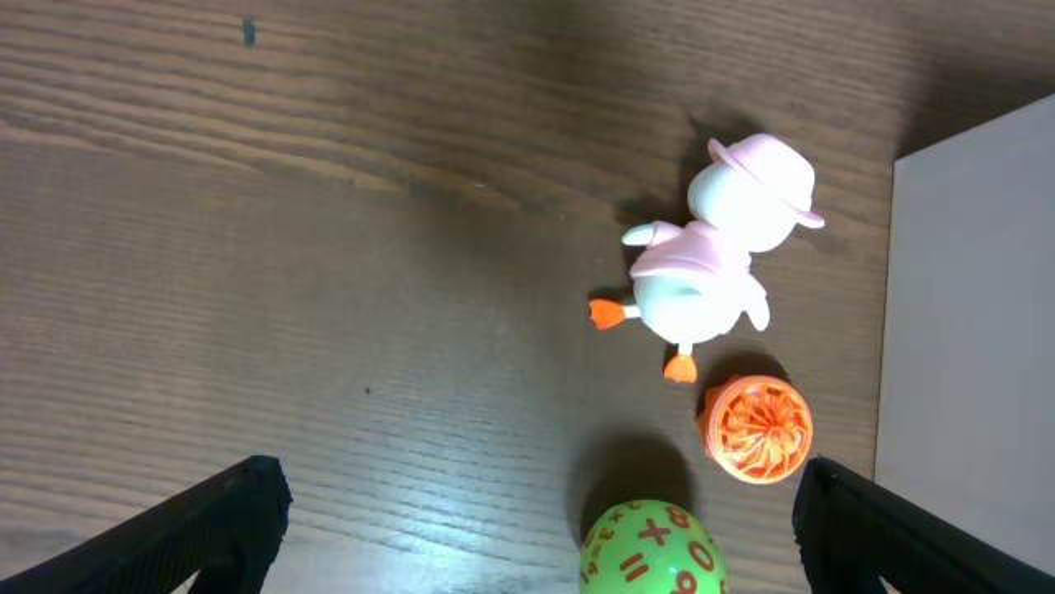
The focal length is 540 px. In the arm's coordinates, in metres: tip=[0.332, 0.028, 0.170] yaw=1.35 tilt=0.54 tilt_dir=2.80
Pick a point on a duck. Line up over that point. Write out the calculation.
Duck: at (698, 287)
Where the gripper would land: (502, 391)
Gap right in the picture ≈ 0.084 m
Gap up in the picture ≈ 0.051 m
Picture right, in the arm's axes = (cos(yaw), sin(yaw)) = (cos(1.35), sin(1.35)) = (0.219, 0.976)
Picture up, in the arm's axes = (-sin(yaw), cos(yaw)) = (-0.976, 0.219)
Move = gap right × picture right + gap up × picture up = 0.084 × (0.219, 0.976) + 0.051 × (-0.976, 0.219) = (-0.031, 0.093) m
Target = tip + move = (0.332, 0.028) + (-0.031, 0.093) = (0.301, 0.121) m
Distance to move = √((-0.031)² + 0.093²) = 0.098 m
Lined up already (within 0.02 m)? 0.098 ≥ 0.02, so no
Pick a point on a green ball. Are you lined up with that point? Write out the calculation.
Green ball: at (650, 550)
Where the gripper would land: (502, 391)
Gap right in the picture ≈ 0.060 m
Gap up in the picture ≈ -0.059 m
Picture right, in the arm's axes = (cos(yaw), sin(yaw)) = (cos(1.35), sin(1.35)) = (0.219, 0.976)
Picture up, in the arm's axes = (-sin(yaw), cos(yaw)) = (-0.976, 0.219)
Move = gap right × picture right + gap up × picture up = 0.060 × (0.219, 0.976) + (-0.059) × (-0.976, 0.219) = (0.071, 0.046) m
Target = tip + move = (0.332, 0.028) + (0.071, 0.046) = (0.403, 0.074) m
Distance to move = √(0.071² + 0.046²) = 0.085 m
Lined up (within 0.02 m)? 0.085 ≥ 0.02, so no
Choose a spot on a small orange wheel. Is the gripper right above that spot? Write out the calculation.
Small orange wheel: at (755, 423)
Where the gripper would land: (502, 391)
Gap right in the picture ≈ 0.122 m
Gap up in the picture ≈ -0.012 m
Picture right, in the arm's axes = (cos(yaw), sin(yaw)) = (cos(1.35), sin(1.35)) = (0.219, 0.976)
Picture up, in the arm's axes = (-sin(yaw), cos(yaw)) = (-0.976, 0.219)
Move = gap right × picture right + gap up × picture up = 0.122 × (0.219, 0.976) + (-0.012) × (-0.976, 0.219) = (0.038, 0.116) m
Target = tip + move = (0.332, 0.028) + (0.038, 0.116) = (0.370, 0.144) m
Distance to move = √(0.038² + 0.116²) = 0.122 m
Lined up (within 0.02 m)? 0.122 ≥ 0.02, so no
